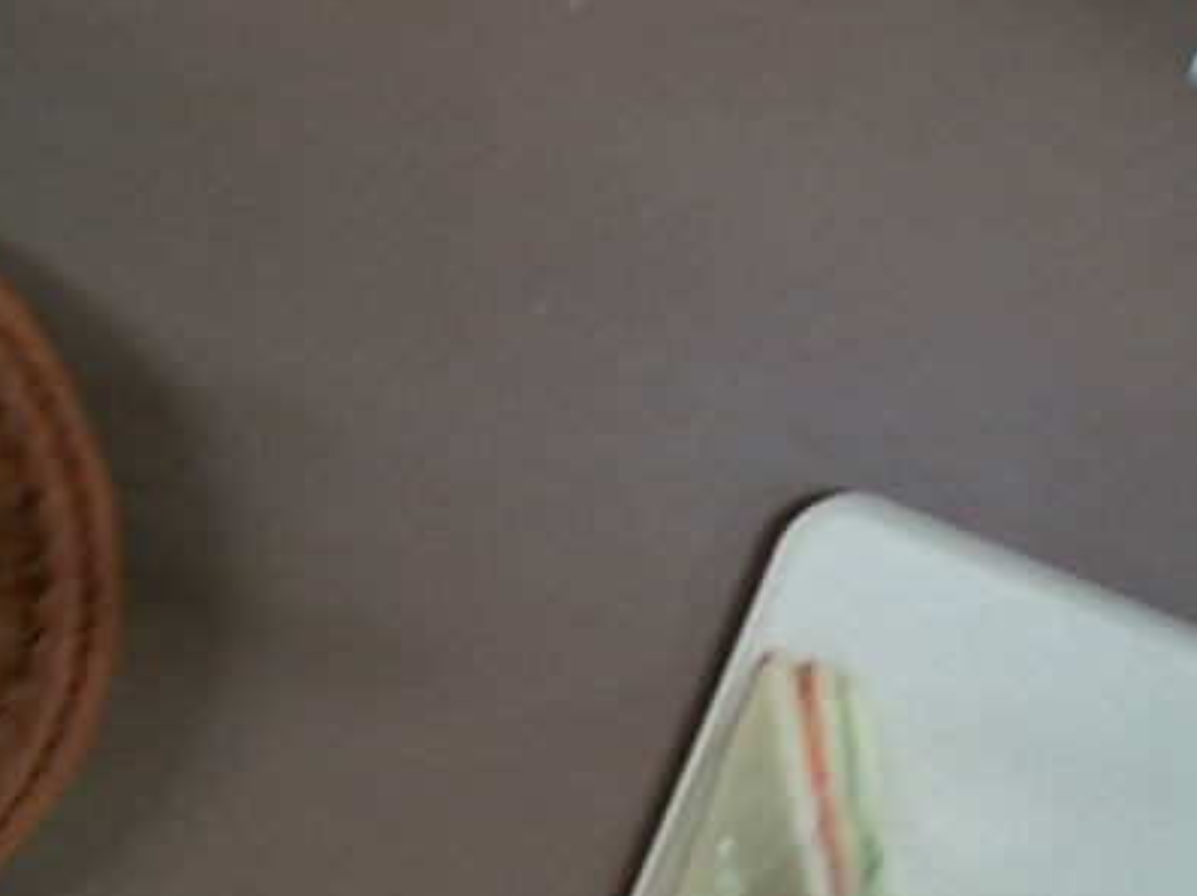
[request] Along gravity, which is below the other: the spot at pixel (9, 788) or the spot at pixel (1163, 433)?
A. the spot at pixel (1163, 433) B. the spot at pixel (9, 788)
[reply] A.
